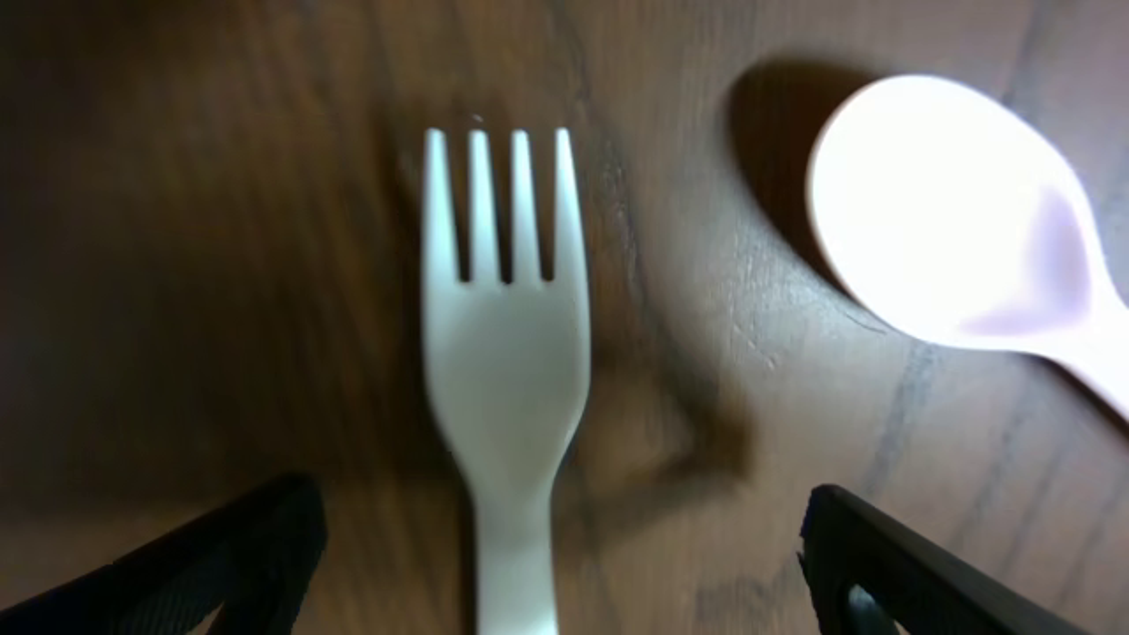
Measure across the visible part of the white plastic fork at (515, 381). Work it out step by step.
True size: about 2.6 cm
Edges: (425, 383), (587, 381)
Size in the image = sqrt((587 - 425)^2 + (383 - 381)^2) = 162 px
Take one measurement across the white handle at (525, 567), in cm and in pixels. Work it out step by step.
True size: about 1.3 cm
Edges: (478, 569), (551, 567)
Size in the image = sqrt((551 - 478)^2 + (569 - 567)^2) = 73 px
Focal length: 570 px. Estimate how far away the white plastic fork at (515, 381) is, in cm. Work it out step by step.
Depth = focal length * true size / size in the image = 570 * 2.6 / 162 = 9.1 cm
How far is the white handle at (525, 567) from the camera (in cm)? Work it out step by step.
Depth = focal length * true size / size in the image = 570 * 1.3 / 73 = 10.2 cm
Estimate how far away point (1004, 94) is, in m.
0.085
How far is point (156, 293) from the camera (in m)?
0.087
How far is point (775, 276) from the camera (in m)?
0.093
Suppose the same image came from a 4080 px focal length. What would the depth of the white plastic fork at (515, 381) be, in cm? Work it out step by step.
Depth = focal length * true size / size in the image = 4080 * 2.6 / 162 = 65.5 cm
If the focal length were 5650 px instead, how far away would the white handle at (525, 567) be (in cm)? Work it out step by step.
Depth = focal length * true size / size in the image = 5650 * 1.3 / 73 = 100.6 cm
